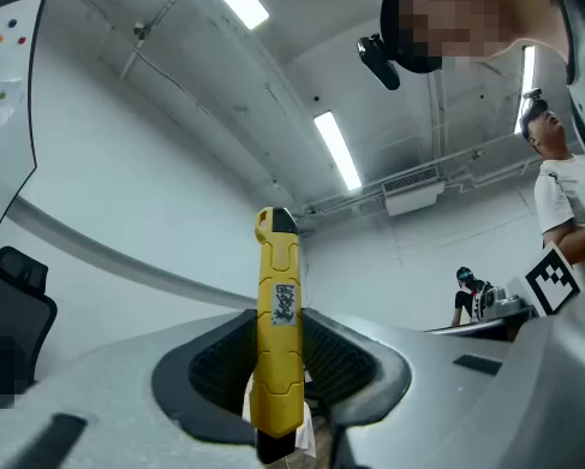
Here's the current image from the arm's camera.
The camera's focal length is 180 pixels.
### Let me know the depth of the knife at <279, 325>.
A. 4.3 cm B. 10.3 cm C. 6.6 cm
B

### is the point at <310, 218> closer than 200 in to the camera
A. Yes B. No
A

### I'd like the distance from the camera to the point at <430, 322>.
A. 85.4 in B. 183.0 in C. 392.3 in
A

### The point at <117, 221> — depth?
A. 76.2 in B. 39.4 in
B

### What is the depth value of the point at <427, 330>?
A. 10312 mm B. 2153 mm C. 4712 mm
B

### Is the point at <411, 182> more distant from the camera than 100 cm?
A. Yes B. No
A

